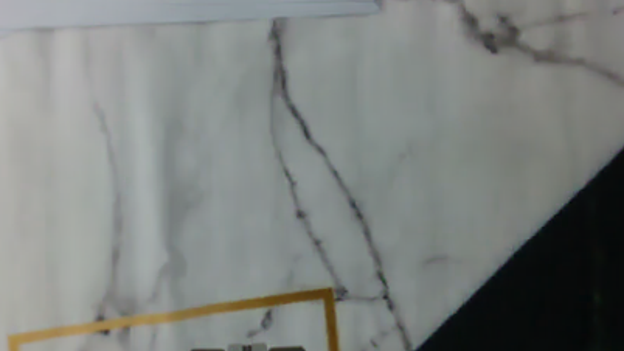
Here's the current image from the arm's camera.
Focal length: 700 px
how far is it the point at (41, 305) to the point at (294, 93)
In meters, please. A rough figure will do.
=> About 0.17 meters
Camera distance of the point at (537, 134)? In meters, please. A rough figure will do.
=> About 0.36 meters
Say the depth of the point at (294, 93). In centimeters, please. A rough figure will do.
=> About 36 centimeters
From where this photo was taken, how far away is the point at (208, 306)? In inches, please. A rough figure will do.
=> About 14 inches
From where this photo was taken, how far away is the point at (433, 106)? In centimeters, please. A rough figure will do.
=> About 36 centimeters
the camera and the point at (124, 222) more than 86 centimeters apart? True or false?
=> False
